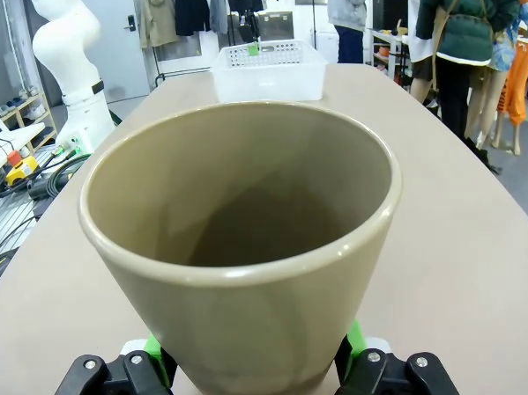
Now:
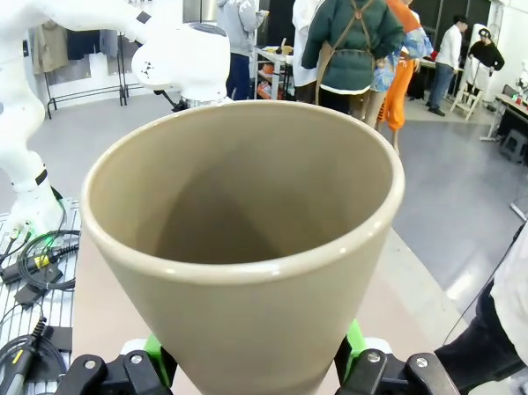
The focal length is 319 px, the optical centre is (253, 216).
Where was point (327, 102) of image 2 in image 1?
[445, 74]
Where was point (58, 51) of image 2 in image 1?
[166, 26]
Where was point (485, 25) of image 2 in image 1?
out of view
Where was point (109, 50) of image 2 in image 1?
[219, 27]
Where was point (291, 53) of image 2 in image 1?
[406, 32]
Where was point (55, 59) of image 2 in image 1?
[163, 34]
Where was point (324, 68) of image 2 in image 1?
[440, 34]
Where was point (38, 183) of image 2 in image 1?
[92, 93]
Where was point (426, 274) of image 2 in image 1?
out of view
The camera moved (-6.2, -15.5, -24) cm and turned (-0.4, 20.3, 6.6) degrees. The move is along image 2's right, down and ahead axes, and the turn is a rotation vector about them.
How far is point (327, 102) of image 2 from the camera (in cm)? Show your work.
Same point in image 1: (445, 74)
Lens distortion: too large to triangulate
Depth ≈ 193.6 cm
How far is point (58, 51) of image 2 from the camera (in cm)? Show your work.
Same point in image 1: (166, 26)
Lens distortion: too large to triangulate
Depth ≈ 280.5 cm
